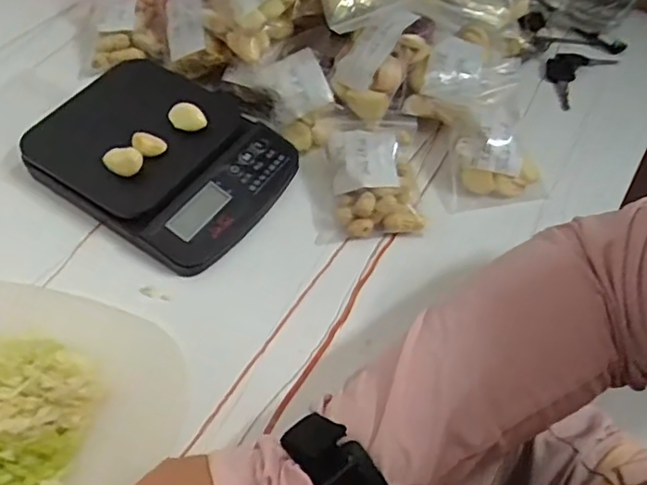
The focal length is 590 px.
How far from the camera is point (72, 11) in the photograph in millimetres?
542

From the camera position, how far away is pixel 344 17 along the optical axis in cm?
45.0

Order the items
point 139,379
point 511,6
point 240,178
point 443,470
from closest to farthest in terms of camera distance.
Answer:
point 443,470, point 139,379, point 240,178, point 511,6

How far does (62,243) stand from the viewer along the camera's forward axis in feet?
1.353

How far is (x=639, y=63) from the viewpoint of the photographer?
54.3 centimetres

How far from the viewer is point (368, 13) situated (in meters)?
0.449

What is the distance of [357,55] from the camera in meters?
0.449

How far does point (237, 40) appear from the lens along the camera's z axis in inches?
18.34

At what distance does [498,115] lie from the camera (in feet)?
1.447

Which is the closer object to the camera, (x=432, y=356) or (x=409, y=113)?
(x=432, y=356)

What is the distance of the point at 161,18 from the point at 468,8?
26.5 cm

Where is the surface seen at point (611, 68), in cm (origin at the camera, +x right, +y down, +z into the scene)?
(26.5, -16.0, 54.0)

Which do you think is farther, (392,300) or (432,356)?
(392,300)

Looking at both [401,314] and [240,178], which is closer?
[401,314]

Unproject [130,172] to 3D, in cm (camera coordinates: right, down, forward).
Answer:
(-13.5, -4.9, 41.0)

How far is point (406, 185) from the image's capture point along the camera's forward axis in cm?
43.0

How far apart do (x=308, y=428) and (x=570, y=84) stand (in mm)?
400

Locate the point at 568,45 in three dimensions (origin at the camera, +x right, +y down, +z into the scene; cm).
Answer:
(23.3, -18.7, 55.7)

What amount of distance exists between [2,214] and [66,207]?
47 mm

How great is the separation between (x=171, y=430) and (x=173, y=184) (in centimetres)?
17.1

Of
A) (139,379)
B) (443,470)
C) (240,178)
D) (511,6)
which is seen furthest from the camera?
(511,6)

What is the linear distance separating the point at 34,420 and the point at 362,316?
20.3cm

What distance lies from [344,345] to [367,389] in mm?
80
